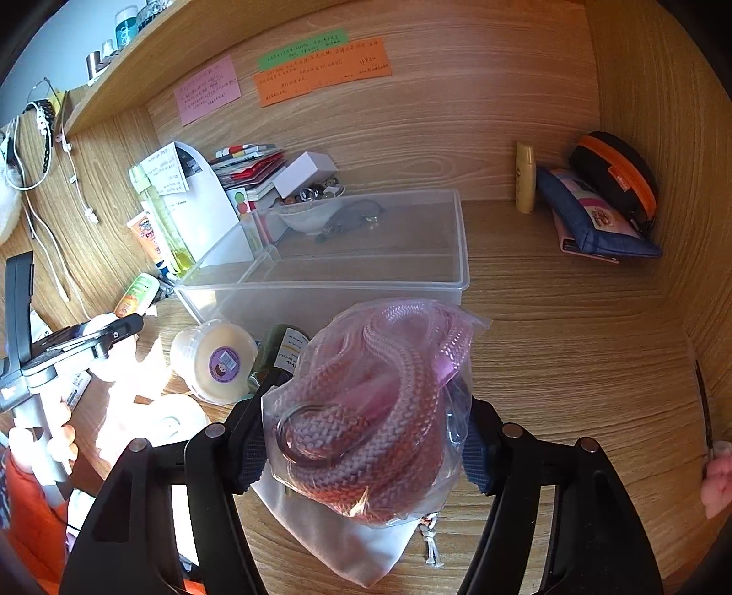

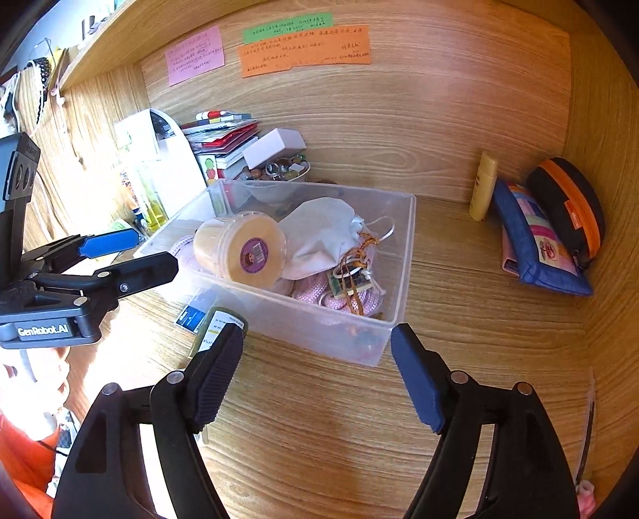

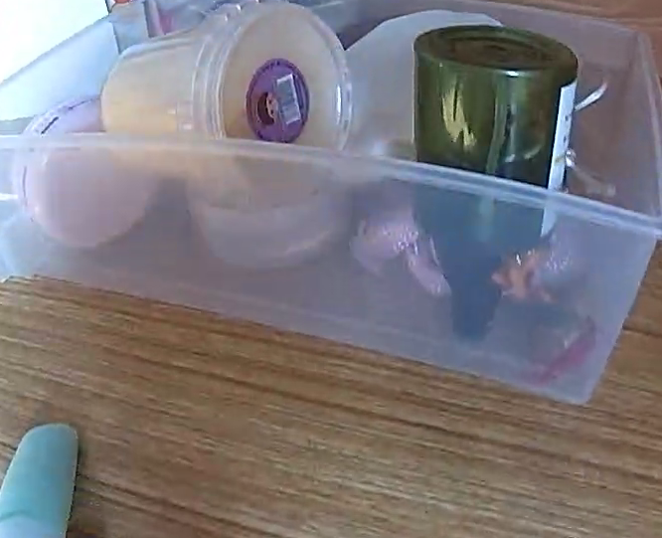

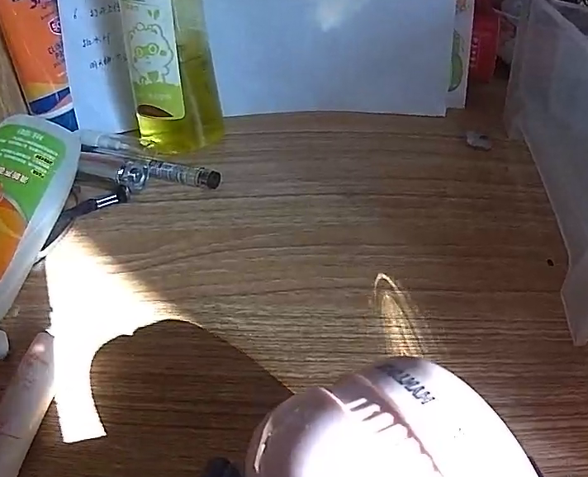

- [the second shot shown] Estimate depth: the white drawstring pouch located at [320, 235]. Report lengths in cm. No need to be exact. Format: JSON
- {"value_cm": 19}
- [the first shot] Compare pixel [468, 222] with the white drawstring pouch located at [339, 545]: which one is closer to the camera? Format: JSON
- {"value": "white drawstring pouch located at [339, 545]"}
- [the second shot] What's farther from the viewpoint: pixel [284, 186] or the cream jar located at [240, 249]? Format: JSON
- {"value": "pixel [284, 186]"}
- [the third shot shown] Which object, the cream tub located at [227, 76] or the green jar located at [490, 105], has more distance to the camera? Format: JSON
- {"value": "cream tub"}
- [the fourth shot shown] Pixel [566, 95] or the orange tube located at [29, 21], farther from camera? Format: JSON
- {"value": "orange tube located at [29, 21]"}
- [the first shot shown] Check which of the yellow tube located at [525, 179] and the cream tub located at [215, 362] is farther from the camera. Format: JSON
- {"value": "yellow tube"}
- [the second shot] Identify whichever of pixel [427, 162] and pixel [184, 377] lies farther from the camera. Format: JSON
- {"value": "pixel [427, 162]"}
